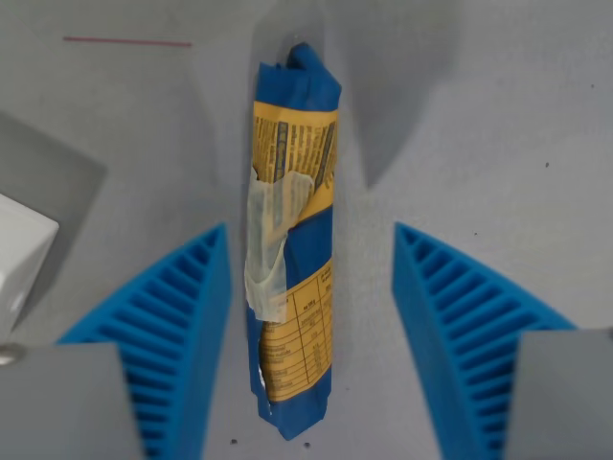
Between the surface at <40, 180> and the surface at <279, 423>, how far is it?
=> 5.4 inches
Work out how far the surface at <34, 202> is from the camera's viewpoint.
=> 9.2 inches
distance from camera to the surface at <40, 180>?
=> 9.1 inches
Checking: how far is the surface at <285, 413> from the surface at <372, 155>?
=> 4.3 inches
